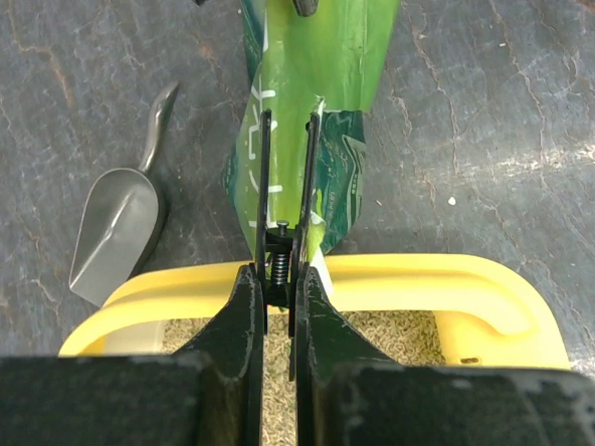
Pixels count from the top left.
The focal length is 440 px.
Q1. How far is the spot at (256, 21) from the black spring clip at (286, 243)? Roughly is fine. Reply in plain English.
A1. Looks like 18 centimeters.

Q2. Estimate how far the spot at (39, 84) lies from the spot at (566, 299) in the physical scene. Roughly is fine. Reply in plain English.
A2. Straight line: 59 centimeters.

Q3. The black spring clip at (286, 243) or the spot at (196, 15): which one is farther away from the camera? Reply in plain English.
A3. Looks like the spot at (196, 15).

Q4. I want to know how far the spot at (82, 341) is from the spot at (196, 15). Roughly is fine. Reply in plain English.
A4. Close to 35 centimeters.

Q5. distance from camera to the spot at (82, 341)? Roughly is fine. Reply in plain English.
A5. The spot at (82, 341) sits about 28 centimeters away.

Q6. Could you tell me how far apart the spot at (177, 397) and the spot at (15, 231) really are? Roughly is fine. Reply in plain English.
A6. ~55 centimeters

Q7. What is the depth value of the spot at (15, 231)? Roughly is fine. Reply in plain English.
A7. It's 49 centimeters away.

